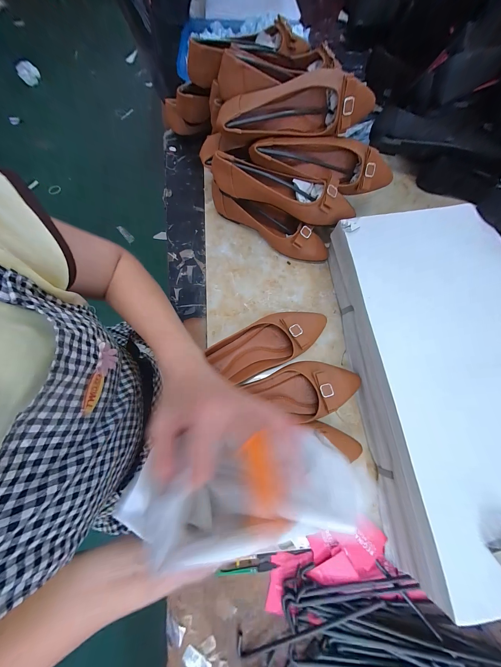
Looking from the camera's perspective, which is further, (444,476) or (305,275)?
(305,275)

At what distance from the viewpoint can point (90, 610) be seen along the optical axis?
22.5cm

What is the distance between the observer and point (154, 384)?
1.365 feet

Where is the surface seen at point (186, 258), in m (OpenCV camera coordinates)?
(-0.140, -0.168, 0.490)

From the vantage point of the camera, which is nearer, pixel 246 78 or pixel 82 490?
pixel 82 490

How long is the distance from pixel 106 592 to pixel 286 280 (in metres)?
0.48

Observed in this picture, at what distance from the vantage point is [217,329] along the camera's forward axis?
437mm

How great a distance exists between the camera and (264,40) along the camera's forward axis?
18.05 inches

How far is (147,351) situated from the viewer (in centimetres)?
45.5

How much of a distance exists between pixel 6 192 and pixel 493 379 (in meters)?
0.65

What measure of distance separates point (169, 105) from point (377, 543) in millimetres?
959

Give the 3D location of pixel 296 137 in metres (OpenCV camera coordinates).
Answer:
(0.083, -0.350, 0.382)

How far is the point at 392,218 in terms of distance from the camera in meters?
0.38

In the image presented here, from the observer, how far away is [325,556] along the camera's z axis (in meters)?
0.35

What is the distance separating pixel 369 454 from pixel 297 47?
0.82m

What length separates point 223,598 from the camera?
0.35 meters

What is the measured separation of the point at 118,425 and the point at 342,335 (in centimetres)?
38.5

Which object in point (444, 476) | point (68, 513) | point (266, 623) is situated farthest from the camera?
point (266, 623)

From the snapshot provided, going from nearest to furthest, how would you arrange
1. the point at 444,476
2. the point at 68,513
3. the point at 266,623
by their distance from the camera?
the point at 68,513
the point at 444,476
the point at 266,623

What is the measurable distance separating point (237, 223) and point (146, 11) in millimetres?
620

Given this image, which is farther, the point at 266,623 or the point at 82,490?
the point at 266,623

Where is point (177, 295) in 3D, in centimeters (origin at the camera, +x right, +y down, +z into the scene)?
(-15.2, -8.2, 46.8)

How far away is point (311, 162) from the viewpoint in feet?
1.33
